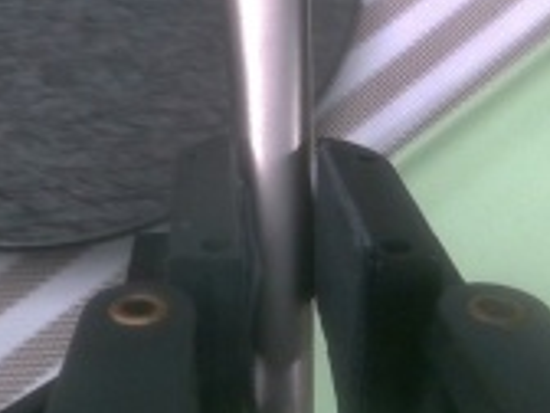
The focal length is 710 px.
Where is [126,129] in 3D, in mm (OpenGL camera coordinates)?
(-47, 24, -217)

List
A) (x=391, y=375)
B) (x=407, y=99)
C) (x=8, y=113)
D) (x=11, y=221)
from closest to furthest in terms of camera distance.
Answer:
(x=391, y=375) < (x=11, y=221) < (x=8, y=113) < (x=407, y=99)

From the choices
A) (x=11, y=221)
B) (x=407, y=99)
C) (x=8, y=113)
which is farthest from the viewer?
(x=407, y=99)

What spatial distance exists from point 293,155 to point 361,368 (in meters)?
0.031

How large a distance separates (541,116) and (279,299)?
171mm

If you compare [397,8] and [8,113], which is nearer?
[8,113]

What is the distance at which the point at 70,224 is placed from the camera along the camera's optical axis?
198 millimetres

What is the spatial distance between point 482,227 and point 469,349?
0.163 metres

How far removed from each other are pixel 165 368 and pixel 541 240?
7.29 inches

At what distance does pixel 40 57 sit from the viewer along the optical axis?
0.744ft

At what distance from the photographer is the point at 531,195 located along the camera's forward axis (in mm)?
229

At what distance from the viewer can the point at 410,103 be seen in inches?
9.44

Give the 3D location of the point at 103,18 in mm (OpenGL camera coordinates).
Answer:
(-58, 64, -233)

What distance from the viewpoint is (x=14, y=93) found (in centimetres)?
22.1

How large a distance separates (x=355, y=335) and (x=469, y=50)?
0.192 meters

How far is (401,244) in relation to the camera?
77mm

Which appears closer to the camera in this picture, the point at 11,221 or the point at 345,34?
the point at 11,221

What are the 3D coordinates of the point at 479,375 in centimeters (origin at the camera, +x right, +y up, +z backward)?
(1.7, -1.4, -6.4)

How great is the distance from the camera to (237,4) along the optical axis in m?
0.097

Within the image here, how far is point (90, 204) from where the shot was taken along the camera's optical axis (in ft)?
0.662

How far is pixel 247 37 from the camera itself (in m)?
0.097

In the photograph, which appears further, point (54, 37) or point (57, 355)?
point (54, 37)

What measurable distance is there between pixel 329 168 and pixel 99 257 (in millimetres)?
138
